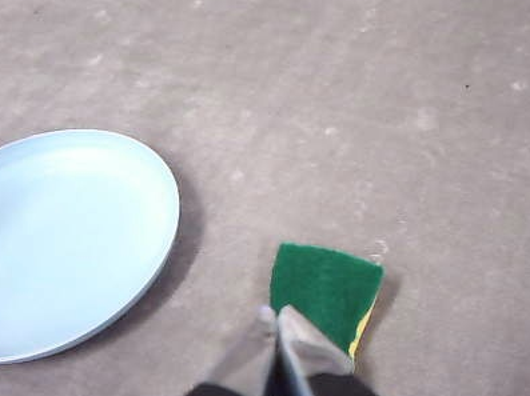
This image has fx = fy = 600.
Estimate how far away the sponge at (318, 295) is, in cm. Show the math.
Actual span ~ 6.2 cm
Edges: (271, 279), (370, 313)
Span in pixels = sqrt((370 - 271)**2 + (313 - 279)**2) = 105 px
Distance from the camera = focal length * actual span / span in pixels = 600 * 6.2 / 105 = 35.4 cm
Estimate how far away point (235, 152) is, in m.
0.483
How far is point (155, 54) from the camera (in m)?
0.578
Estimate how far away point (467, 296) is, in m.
0.378
